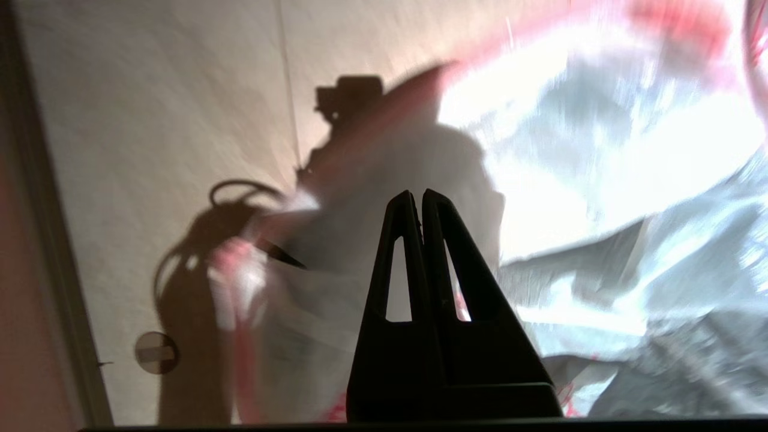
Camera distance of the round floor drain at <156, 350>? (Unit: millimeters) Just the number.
501

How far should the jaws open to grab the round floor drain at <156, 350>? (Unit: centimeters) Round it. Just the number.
6

